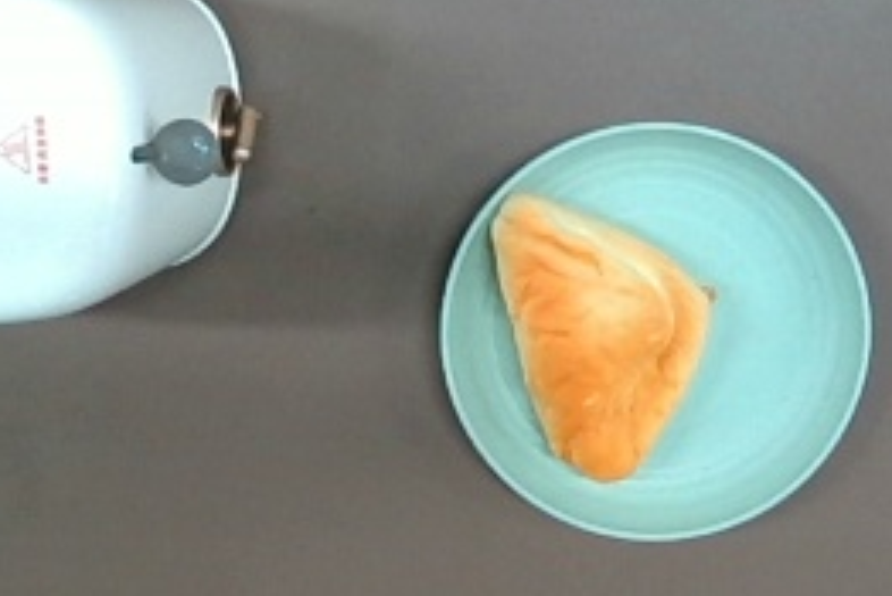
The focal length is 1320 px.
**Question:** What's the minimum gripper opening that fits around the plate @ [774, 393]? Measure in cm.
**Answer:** 20.1 cm

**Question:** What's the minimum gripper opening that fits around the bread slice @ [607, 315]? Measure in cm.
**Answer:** 9.4 cm

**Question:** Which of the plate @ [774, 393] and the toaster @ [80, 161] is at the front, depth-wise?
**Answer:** Looks like the toaster.

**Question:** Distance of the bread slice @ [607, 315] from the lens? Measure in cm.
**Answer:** I'd say 58.1 cm.

